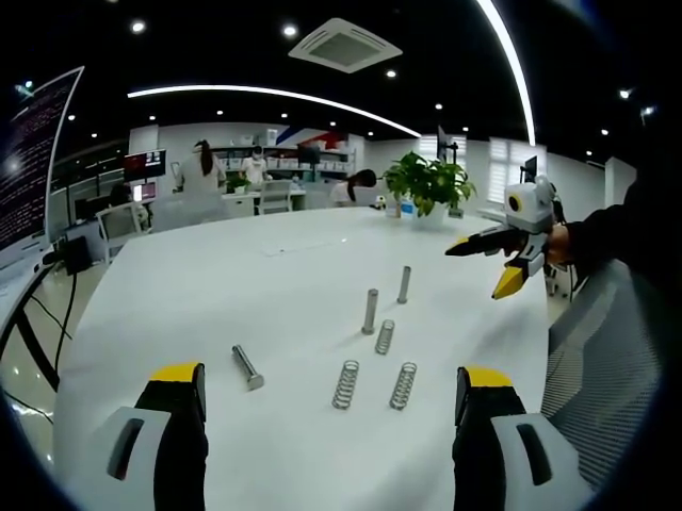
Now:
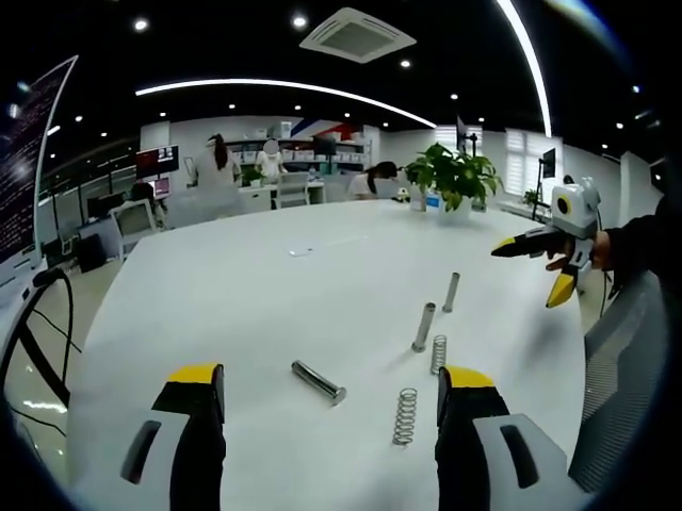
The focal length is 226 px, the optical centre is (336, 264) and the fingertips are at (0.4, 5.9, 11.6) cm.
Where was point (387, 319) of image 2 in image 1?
[342, 308]
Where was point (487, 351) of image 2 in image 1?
[436, 338]
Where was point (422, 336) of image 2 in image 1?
[370, 321]
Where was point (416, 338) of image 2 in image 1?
[364, 322]
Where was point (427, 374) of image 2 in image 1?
[373, 352]
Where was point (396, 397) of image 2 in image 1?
[340, 369]
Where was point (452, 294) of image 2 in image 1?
[405, 286]
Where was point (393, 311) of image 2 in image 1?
[350, 302]
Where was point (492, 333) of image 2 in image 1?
[445, 323]
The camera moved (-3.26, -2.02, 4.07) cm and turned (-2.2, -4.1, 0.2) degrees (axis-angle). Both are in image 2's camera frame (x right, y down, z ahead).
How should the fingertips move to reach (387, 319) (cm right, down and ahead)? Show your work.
Same point in image 1: (342, 308)
Lens distortion: small
Without the rotation = (342, 308) rotated by (2.2, 4.1, -0.2) degrees = (358, 299)
Disparity in x = 358 - 387 = -29 px
Pixels from centre = 358 - 336 = 22 px
Depth = (focal length * move right - pixels from centre * move ahead) / disparity = (226 * (-3.26) - 22 * 4.07) / (-29) = (-736.76 - 89.54) / (-29) = -826.3 / (-29) = 28.5 cm
Right of the camera ~ 6.7 cm
Down from the camera ~ 7.3 cm
From the fingertips = (right, down, depth) - fingertips = (6.7, 7.3, 28.5) - (0.4, 5.9, 11.6) = (6.3, 1.4, 16.9) cm
Is that point where the fingertips would close? no
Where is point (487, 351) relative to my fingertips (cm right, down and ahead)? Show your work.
Same point in image 1: (436, 338)
Lens distortion: too large to triangulate
Depth ~ 21.0 cm
Right of the camera ~ 18.1 cm
Down from the camera ~ 10.5 cm
From the fingertips = (right, down, depth) - fingertips = (18.1, 10.5, 21.0) - (0.4, 5.9, 11.6) = (17.7, 4.6, 9.4) cm
Is that point where the fingertips would close? no
